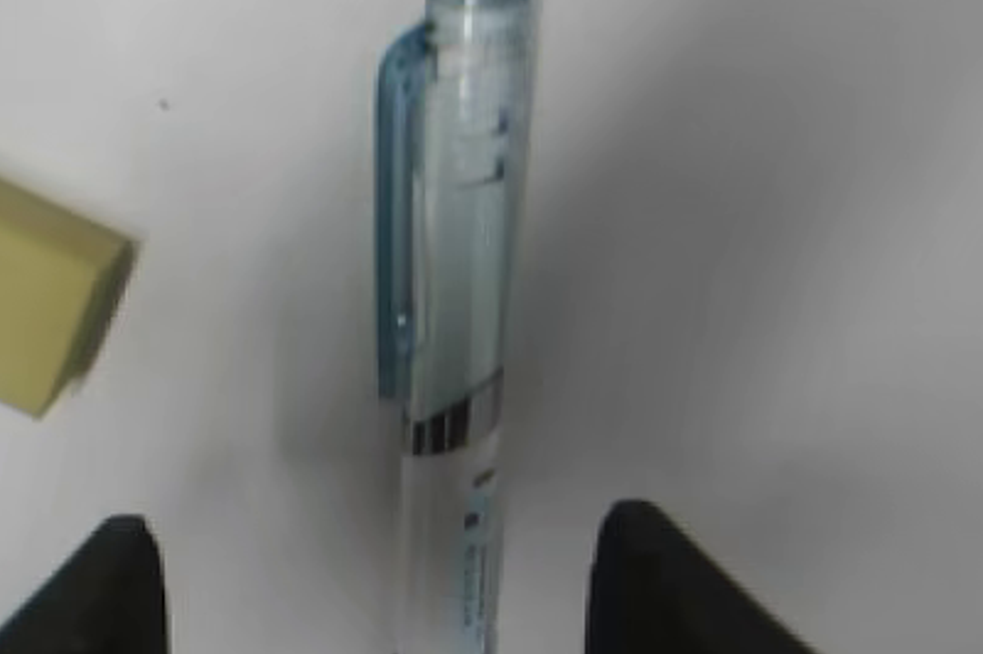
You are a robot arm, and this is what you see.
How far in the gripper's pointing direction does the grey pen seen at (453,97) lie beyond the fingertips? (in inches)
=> Estimated 0.6 in.
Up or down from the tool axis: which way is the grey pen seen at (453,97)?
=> It's up.
